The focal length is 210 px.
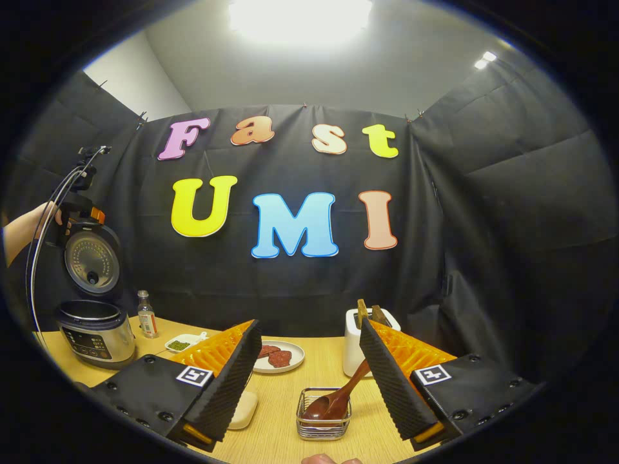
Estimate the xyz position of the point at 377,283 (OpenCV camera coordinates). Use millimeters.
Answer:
(298, 257, 843)

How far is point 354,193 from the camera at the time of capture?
92.9 cm

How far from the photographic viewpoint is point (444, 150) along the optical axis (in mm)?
827

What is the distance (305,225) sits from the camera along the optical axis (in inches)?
33.80

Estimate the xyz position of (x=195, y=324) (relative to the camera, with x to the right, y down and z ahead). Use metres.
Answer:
(-0.493, 0.449, 0.707)

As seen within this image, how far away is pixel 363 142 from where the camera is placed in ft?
3.338

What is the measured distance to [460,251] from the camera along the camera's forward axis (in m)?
0.716

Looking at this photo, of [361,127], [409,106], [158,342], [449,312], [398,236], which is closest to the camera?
[158,342]

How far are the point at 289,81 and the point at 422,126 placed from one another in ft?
3.460

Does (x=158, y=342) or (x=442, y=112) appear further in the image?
(x=442, y=112)

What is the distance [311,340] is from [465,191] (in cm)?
94.4

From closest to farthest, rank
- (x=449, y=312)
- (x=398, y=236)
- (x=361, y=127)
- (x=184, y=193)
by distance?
(x=449, y=312) → (x=184, y=193) → (x=398, y=236) → (x=361, y=127)

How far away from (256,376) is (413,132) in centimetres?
156.5

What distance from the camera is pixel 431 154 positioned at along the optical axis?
0.945 m

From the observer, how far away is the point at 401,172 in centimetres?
99.6

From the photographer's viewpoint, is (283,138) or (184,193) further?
(283,138)

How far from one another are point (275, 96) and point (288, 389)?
1.964 metres

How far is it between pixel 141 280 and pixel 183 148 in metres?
0.775

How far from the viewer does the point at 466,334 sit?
51.1 centimetres

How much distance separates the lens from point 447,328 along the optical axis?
62.9 centimetres

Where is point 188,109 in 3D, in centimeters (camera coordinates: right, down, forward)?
(-128.8, -148.6, 153.6)

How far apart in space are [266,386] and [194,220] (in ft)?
2.433

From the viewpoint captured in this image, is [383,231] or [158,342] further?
[383,231]
